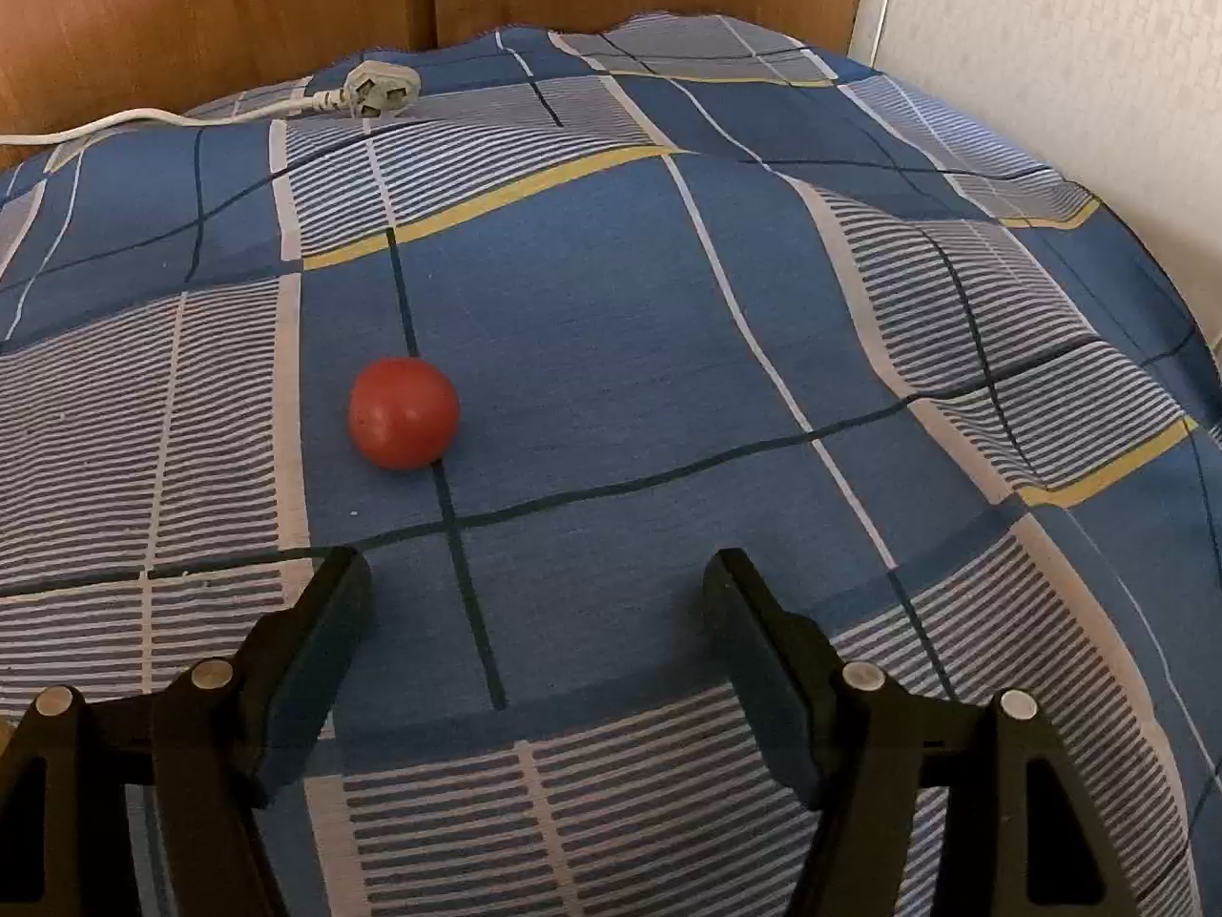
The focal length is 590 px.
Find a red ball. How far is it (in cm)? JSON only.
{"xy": [403, 406], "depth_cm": 12.6}
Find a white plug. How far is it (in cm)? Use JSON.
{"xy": [376, 88], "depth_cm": 24.8}
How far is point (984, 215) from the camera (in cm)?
23.7
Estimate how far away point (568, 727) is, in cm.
9.9
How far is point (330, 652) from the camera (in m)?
0.088
